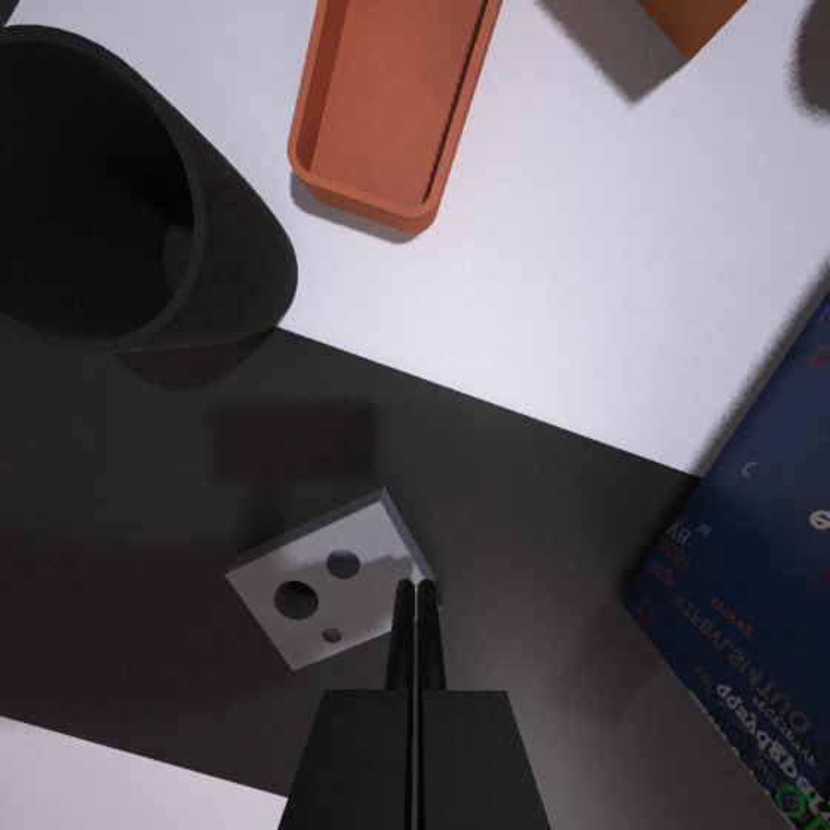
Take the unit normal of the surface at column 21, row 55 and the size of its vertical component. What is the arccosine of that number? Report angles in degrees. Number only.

90

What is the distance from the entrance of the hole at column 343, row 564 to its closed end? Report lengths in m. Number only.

0.01

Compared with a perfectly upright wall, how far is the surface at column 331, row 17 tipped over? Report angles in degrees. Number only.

2

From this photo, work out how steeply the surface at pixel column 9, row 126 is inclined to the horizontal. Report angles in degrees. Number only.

89

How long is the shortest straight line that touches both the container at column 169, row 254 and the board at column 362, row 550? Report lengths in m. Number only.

0.08

